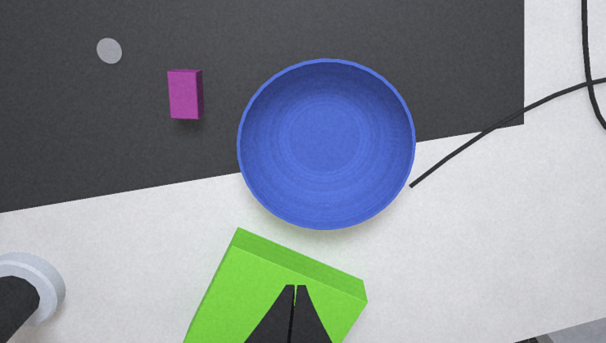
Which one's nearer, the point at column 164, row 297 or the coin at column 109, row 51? the coin at column 109, row 51
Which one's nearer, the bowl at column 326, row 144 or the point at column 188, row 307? the bowl at column 326, row 144
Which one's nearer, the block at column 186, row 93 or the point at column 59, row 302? the block at column 186, row 93
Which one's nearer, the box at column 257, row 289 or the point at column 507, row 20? the point at column 507, row 20
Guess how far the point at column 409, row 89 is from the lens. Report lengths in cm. 40.7 cm
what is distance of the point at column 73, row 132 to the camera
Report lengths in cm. 42.6 cm
